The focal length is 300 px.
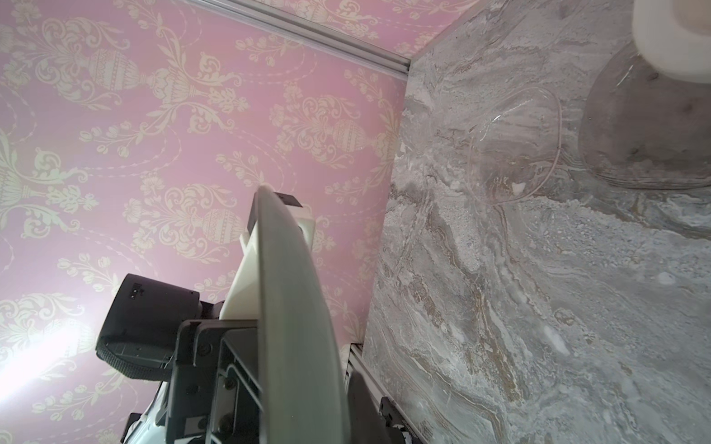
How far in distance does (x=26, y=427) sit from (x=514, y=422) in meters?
0.929

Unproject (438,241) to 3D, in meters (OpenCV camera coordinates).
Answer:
(0.147, 0.033, 0.569)

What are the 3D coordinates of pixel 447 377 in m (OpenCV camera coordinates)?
(0.140, 0.227, 0.495)

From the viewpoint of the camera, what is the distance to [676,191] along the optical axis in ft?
0.934

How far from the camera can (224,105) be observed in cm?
69.9

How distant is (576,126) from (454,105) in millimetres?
250

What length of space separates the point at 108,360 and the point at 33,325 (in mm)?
627

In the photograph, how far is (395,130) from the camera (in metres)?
0.871

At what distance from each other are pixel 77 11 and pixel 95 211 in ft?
1.303

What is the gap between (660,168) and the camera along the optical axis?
0.296 meters

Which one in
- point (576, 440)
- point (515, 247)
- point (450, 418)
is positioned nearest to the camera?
point (576, 440)

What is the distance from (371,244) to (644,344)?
0.607 m

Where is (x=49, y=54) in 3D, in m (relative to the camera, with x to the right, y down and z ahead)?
(-0.637, -0.325, 0.571)

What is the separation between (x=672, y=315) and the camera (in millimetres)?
274

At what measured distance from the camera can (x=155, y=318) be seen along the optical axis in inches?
8.75

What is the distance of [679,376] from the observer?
0.871ft

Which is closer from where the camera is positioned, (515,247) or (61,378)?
(515,247)

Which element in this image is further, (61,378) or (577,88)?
(61,378)

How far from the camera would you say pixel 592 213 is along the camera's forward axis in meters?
0.342

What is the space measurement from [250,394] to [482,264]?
1.281ft

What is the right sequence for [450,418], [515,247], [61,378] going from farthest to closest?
[61,378]
[450,418]
[515,247]

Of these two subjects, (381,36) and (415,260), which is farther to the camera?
(381,36)

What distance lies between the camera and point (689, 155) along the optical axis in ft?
0.919
